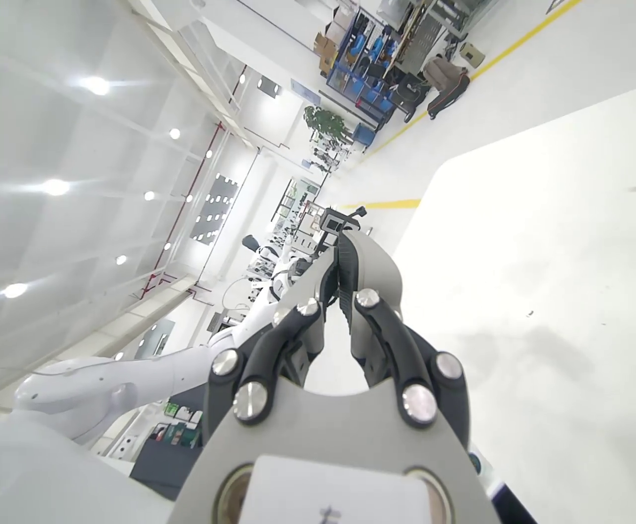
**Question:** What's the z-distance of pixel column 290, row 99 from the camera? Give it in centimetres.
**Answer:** 670.2 centimetres

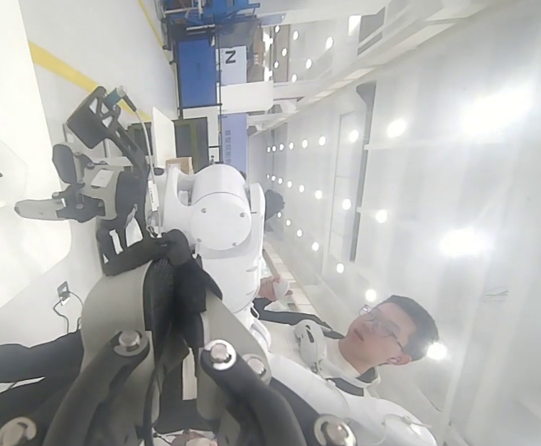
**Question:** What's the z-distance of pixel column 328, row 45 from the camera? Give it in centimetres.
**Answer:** 727.1 centimetres

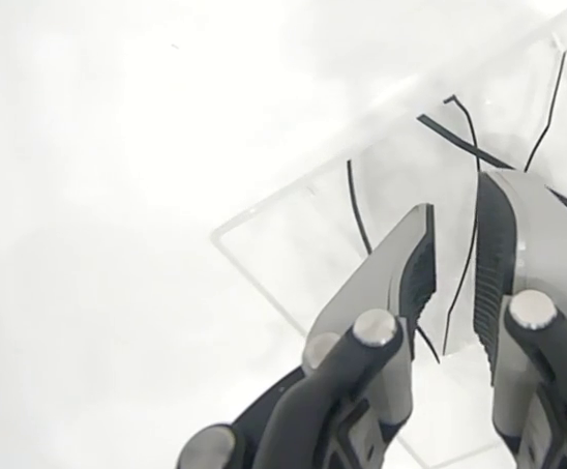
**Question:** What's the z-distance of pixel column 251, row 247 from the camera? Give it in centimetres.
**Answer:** 17.5 centimetres

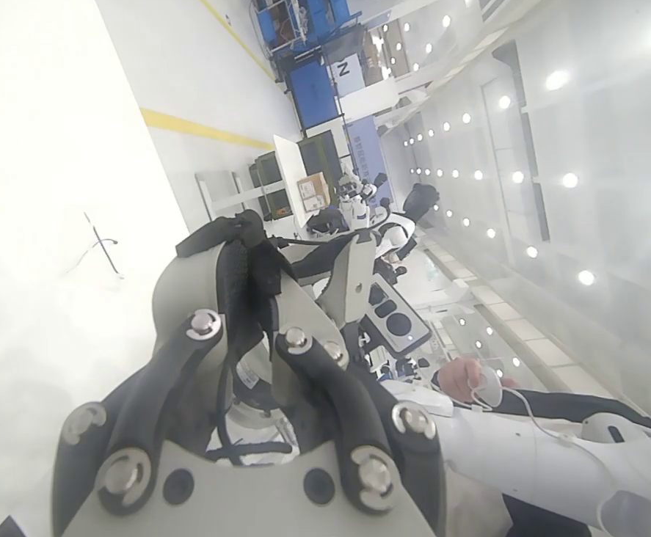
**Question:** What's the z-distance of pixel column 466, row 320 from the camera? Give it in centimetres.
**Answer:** 669.8 centimetres

